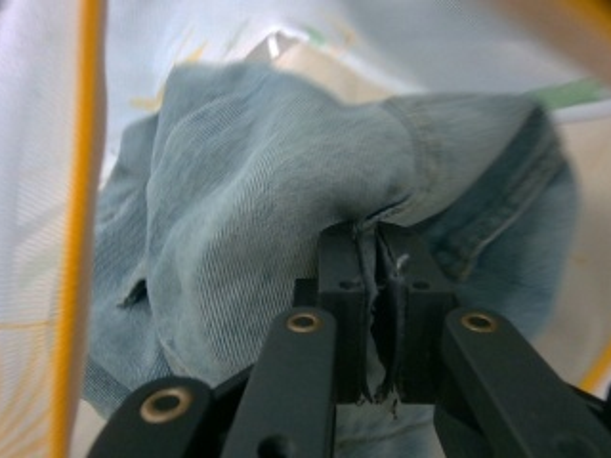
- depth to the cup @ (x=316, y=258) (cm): Not in frame
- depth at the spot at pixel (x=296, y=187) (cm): 9.2
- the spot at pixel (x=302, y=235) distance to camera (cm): 9.3
